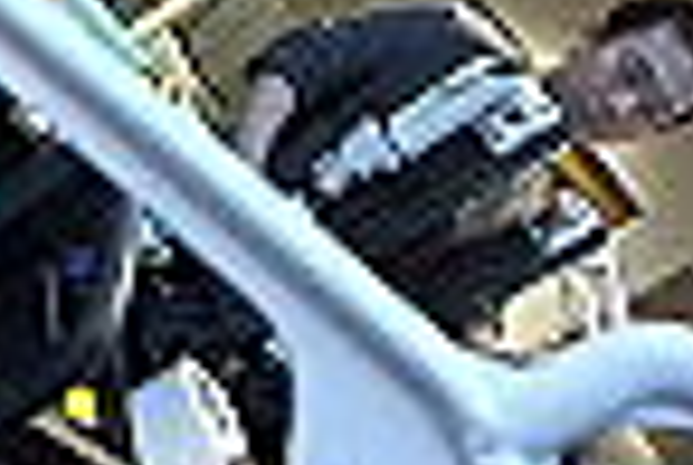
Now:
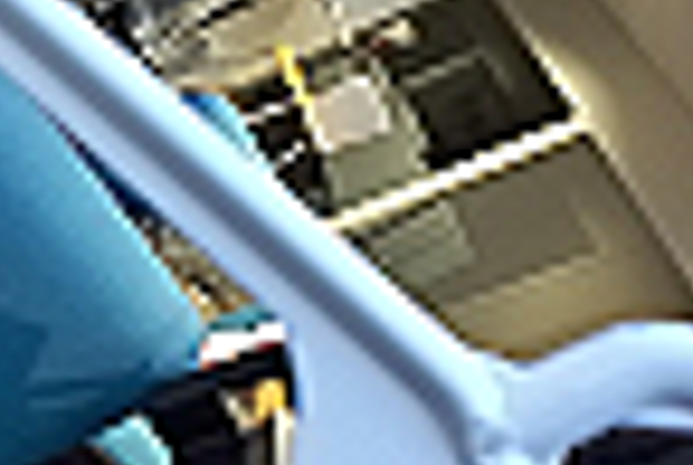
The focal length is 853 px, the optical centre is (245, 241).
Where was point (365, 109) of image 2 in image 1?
out of view
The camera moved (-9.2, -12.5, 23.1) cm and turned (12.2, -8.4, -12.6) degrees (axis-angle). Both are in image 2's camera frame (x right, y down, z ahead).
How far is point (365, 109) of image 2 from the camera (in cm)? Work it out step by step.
Match in image 1: out of view, so can't triangulate
Estimated depth ~ 378.0 cm
